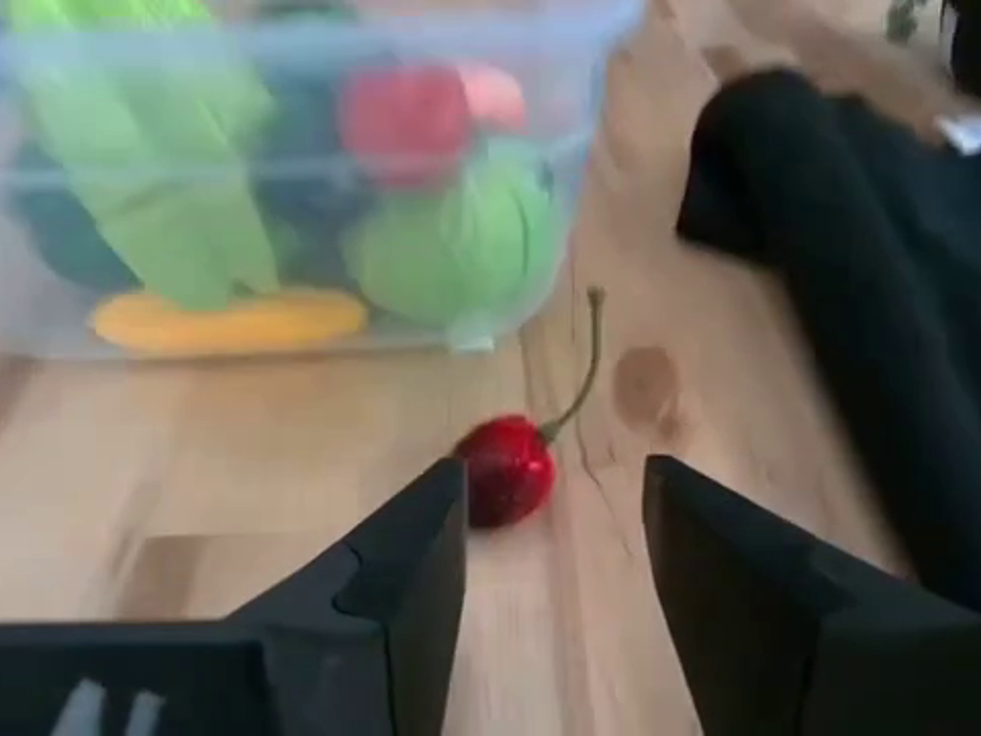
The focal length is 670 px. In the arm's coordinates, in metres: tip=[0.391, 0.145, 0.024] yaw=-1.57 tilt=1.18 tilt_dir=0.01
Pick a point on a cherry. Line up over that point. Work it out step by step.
Cherry: at (509, 469)
Where the gripper would land: (559, 569)
Gap right in the image ≈ -0.009 m
Gap up in the image ≈ 0.015 m
Image right, in the arm's axes = (cos(yaw), sin(yaw)) = (cos(-1.57), sin(-1.57)) = (0.001, -1.000)
Image up, in the arm's axes = (-sin(yaw), cos(yaw)) = (1.000, 0.001)
Move = gap right * image right + gap up * image up = -0.009 * (0.001, -1.000) + 0.015 * (1.000, 0.001) = (0.015, 0.009) m
Target = tip + move = (0.391, 0.145) + (0.015, 0.009) = (0.406, 0.154) m
Distance to move = sqrt(0.015^2 + 0.009^2) = 0.017 m
Lined up before moving (within 0.02 m)? 0.017 < 0.02, so yes
